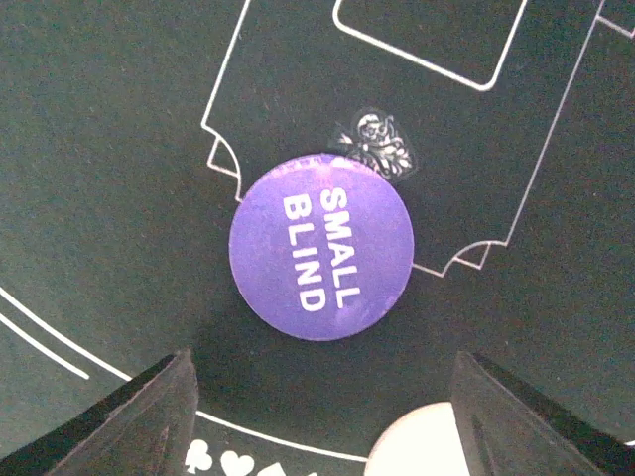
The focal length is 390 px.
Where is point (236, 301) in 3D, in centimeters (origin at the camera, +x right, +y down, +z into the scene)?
(-2.0, 1.6, 10.0)

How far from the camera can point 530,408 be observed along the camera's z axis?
64 millimetres

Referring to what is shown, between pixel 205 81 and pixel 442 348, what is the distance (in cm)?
9.3

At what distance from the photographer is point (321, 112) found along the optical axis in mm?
98

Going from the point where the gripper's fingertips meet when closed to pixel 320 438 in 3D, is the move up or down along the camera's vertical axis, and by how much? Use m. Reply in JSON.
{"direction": "down", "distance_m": 0.021}

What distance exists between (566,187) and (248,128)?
87mm

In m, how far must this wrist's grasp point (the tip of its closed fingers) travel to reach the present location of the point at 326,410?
0.02

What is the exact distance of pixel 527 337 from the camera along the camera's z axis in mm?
109

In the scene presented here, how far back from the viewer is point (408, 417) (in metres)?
0.11

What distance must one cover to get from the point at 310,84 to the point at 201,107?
27 millimetres

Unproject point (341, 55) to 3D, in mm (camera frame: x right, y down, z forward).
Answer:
(7, -46, 97)

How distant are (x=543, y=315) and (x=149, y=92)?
120 millimetres

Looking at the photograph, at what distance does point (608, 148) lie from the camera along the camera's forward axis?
10.6 centimetres

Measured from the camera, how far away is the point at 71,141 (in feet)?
0.31

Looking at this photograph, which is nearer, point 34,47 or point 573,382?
point 34,47

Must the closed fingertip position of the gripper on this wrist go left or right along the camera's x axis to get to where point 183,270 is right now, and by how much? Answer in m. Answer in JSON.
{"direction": "left", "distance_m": 0.036}

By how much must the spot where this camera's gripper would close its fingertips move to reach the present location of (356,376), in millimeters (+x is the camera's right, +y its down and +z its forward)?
(9, 4, 10)

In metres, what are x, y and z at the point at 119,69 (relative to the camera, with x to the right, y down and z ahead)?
(-0.047, -0.041, 0.093)

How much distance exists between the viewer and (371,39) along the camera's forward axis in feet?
0.32

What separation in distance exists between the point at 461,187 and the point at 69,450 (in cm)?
9.8

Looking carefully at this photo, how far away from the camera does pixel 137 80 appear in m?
0.09

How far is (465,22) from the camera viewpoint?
99mm
